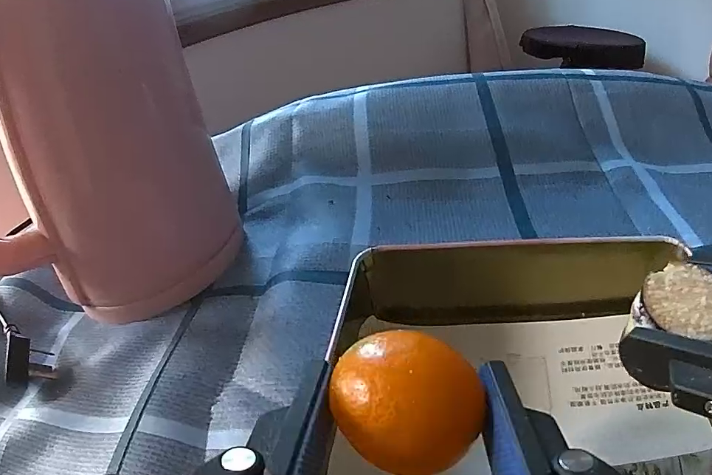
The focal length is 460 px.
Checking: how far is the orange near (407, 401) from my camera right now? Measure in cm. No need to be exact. 10cm
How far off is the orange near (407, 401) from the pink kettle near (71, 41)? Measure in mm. 234mm
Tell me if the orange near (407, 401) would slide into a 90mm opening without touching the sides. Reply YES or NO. YES
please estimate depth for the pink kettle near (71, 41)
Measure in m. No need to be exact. 0.17m
